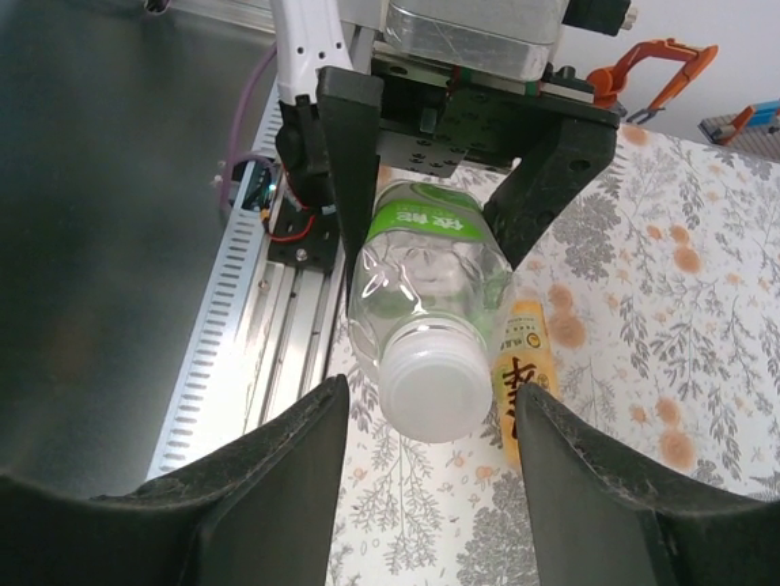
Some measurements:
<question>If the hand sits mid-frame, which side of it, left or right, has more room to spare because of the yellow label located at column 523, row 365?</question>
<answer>Left.</answer>
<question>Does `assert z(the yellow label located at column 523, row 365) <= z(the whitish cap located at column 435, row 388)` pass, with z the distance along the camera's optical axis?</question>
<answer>No.</answer>
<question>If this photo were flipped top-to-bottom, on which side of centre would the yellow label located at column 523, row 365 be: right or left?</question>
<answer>Right.</answer>
